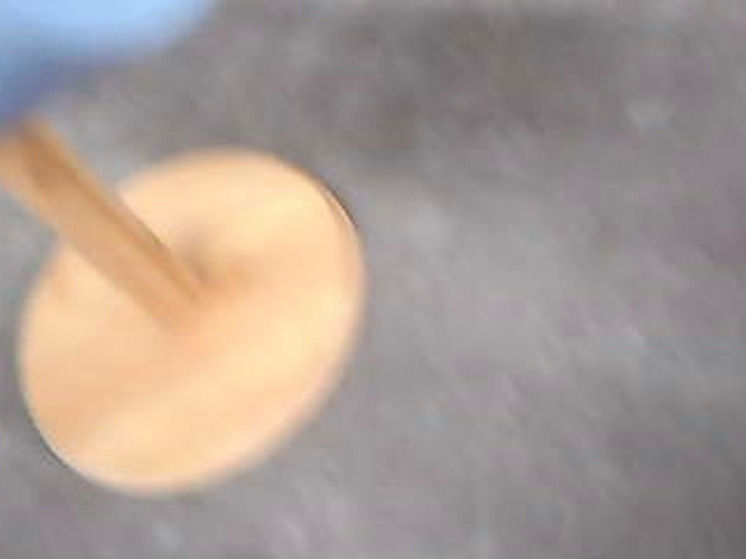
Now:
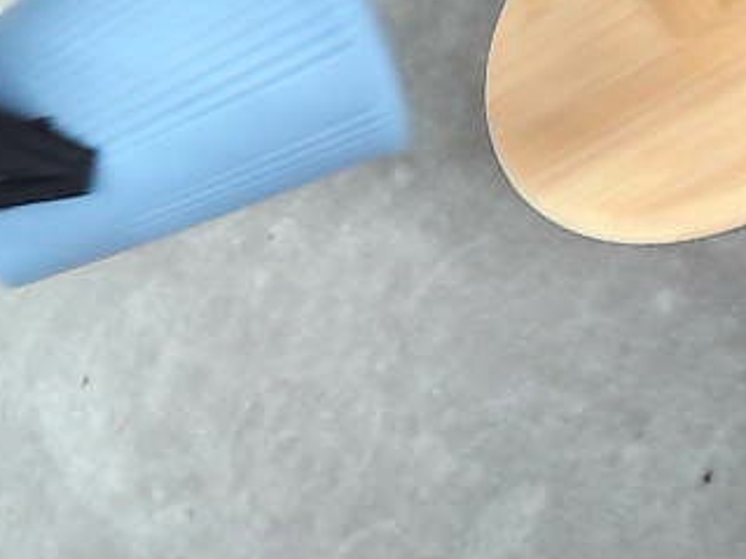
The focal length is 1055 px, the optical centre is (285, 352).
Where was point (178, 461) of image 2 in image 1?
out of view
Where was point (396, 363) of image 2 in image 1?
out of view
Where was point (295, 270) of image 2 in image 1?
out of view
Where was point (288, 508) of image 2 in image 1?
out of view
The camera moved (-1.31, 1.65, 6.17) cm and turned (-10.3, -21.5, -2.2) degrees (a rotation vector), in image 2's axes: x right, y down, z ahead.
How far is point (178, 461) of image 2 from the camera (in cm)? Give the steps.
Match in image 1: out of view, so can't triangulate
Depth by eye ~ 44.0 cm
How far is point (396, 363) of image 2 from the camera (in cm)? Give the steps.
Match in image 1: out of view, so can't triangulate
Depth by eye ~ 38.0 cm
